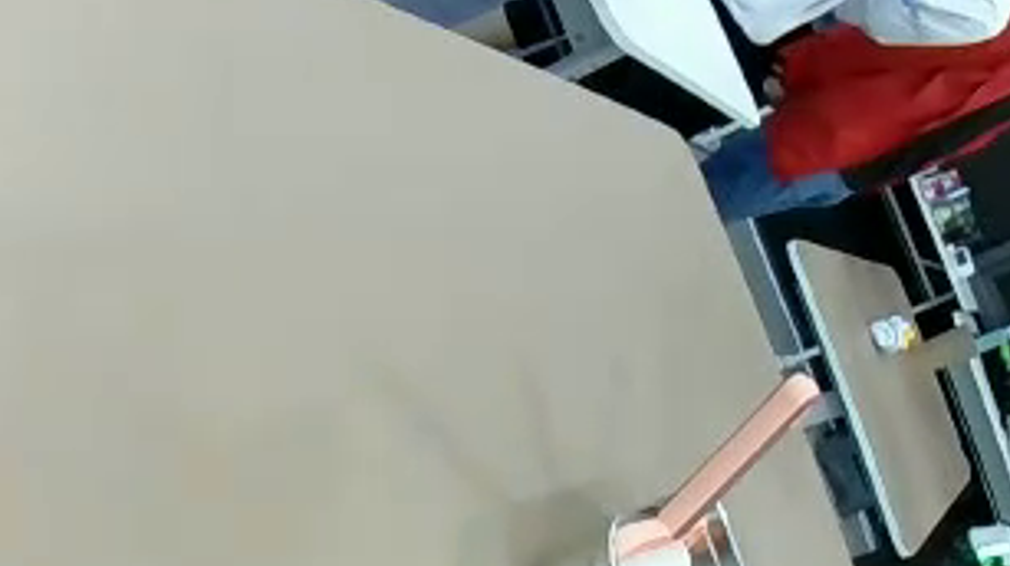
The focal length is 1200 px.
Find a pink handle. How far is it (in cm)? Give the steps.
Location: (784, 406)
Endpoints: (665, 531), (812, 379)
Size in pixels = √((812 − 665)² + (531 − 379)²) = 211 px
True size ≈ 11.0 cm
Depth = focal length × true size / size in pixels = 1200 × 11.0 / 211 = 62.6 cm
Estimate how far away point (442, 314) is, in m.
0.631
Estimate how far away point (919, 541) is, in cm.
212.9
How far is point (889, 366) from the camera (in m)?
2.425
